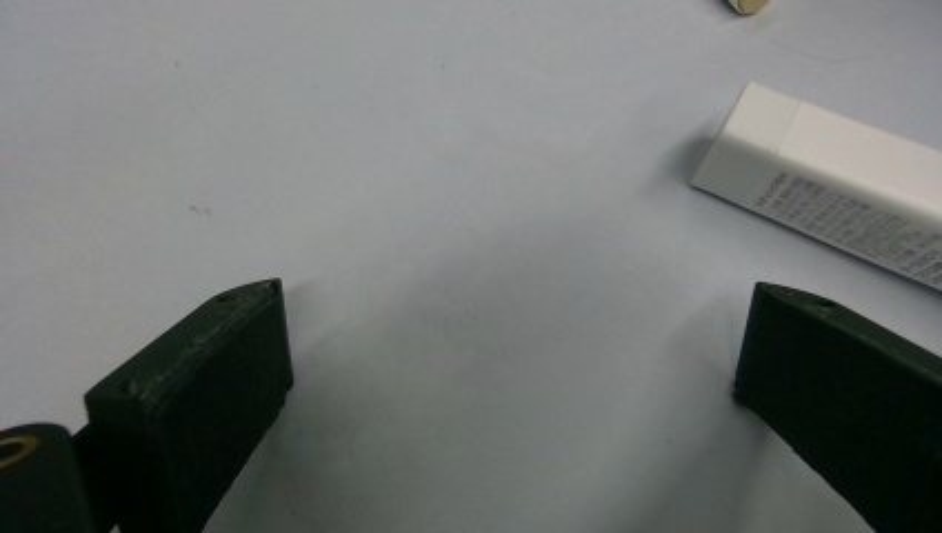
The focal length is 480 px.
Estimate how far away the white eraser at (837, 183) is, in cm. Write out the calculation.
Physical size: about 2.4 cm
Edge pixels: (816, 236), (862, 125)
Size in the image = sqrt((862 - 816)^2 + (236 - 125)^2) = 120 px
Distance from the camera = focal length * physical size / size in the image = 480 * 2.4 / 120 = 9.6 cm
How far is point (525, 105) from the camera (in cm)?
13.1
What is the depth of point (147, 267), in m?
0.11
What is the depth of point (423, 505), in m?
0.09
